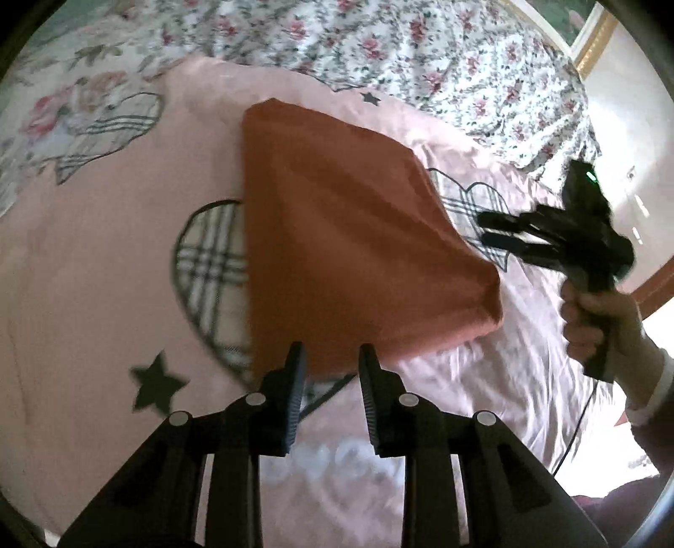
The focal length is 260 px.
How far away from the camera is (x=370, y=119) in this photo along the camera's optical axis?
0.370 m

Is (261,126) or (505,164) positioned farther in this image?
(505,164)

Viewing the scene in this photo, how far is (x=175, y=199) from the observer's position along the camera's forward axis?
0.699ft

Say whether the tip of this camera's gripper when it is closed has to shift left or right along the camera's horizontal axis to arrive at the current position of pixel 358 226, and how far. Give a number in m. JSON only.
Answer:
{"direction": "right", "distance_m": 0.023}

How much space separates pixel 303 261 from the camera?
185 mm

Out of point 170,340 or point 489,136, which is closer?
point 170,340

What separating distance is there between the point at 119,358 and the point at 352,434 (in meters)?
0.181

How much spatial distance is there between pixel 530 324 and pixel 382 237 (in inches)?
10.17

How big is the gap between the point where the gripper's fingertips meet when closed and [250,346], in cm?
7.8

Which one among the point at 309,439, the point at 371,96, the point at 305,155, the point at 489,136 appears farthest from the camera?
the point at 489,136

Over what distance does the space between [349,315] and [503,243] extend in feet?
0.691

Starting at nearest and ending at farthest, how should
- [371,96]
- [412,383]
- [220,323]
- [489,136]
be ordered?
[220,323]
[412,383]
[371,96]
[489,136]

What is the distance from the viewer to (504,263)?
0.338m

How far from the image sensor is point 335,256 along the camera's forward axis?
0.196 m

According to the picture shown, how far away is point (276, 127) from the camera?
0.243 metres

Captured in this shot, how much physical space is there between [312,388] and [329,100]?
1.372 ft

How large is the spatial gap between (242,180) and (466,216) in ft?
1.120

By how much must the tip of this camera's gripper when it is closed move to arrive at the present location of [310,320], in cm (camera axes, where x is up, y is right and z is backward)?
(1.0, -1.5, -4.5)

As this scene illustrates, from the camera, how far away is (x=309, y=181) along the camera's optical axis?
21.9 cm

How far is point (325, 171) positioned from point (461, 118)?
0.463 m

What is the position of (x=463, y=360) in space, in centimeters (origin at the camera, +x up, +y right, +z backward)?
(-8.1, 13.8, -24.0)

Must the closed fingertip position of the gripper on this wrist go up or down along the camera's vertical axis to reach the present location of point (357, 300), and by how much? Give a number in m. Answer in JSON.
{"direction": "up", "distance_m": 0.022}

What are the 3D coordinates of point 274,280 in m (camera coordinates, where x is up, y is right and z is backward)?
(0.001, -0.040, -0.178)

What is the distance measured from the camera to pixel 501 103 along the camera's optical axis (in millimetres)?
404

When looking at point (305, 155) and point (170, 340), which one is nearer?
point (170, 340)

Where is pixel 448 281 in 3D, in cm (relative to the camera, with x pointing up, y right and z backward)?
(0.2, 10.9, -22.6)

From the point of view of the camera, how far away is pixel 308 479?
0.142 metres
